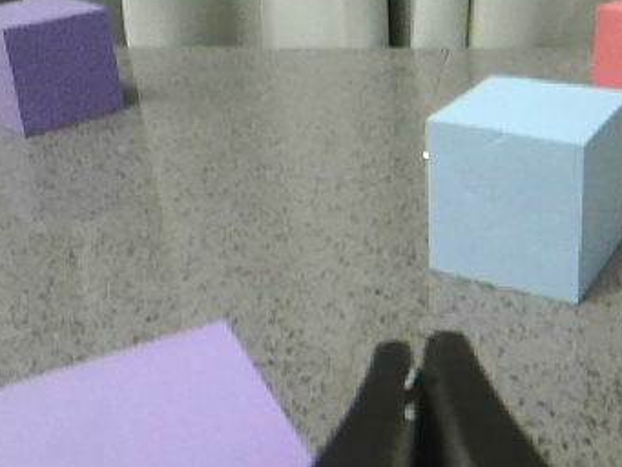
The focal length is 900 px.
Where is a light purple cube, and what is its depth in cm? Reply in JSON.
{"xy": [42, 57], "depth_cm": 48.7}
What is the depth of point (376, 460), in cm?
8.3
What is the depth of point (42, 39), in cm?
48.5
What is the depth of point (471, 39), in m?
0.642
